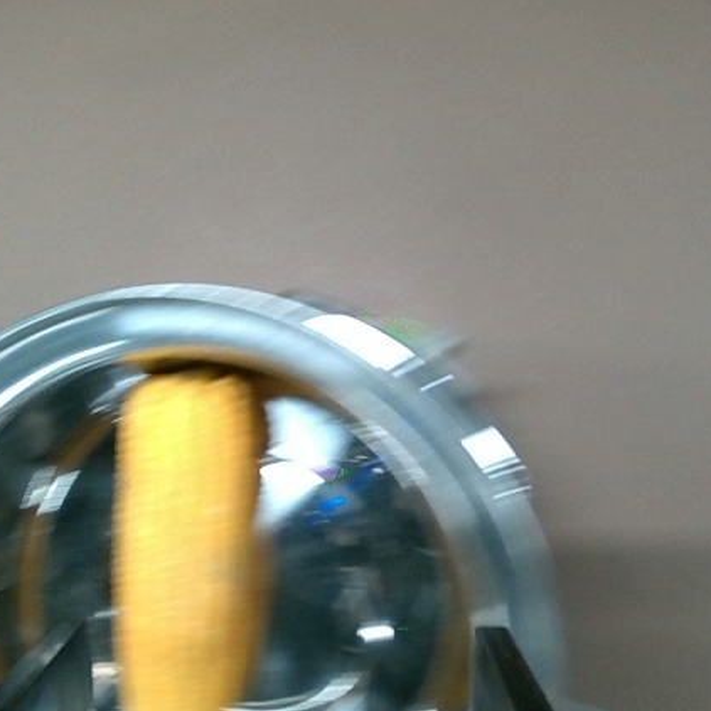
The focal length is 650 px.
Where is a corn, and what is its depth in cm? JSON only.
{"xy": [189, 430], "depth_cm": 21.2}
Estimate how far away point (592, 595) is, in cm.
31.5
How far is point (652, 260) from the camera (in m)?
0.316
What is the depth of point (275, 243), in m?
0.341
